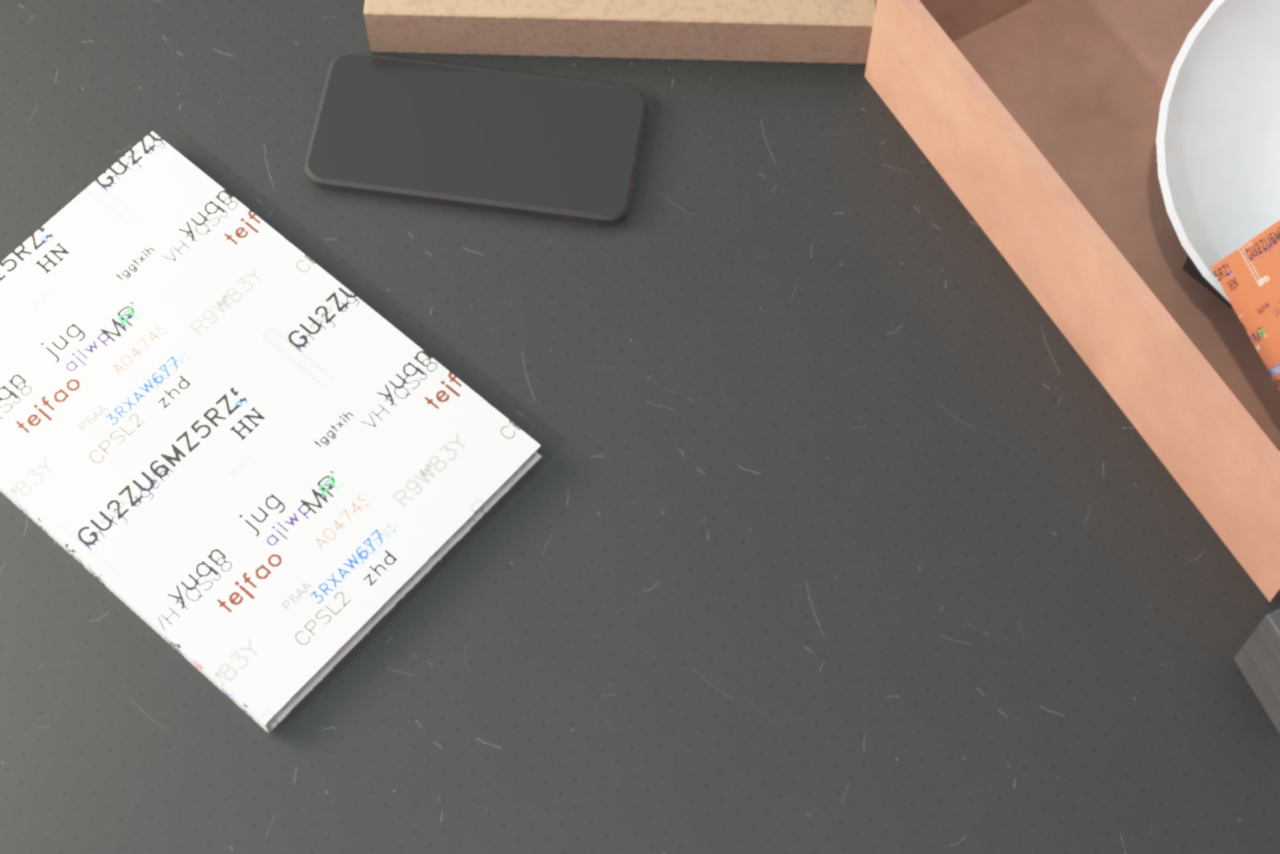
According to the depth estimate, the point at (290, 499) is eighty-nine centimetres from the camera.
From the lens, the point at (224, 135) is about ninety-eight centimetres away.
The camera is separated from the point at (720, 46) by ninety-nine centimetres.
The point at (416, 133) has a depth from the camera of ninety-eight centimetres.
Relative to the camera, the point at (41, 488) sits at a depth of ninety centimetres.
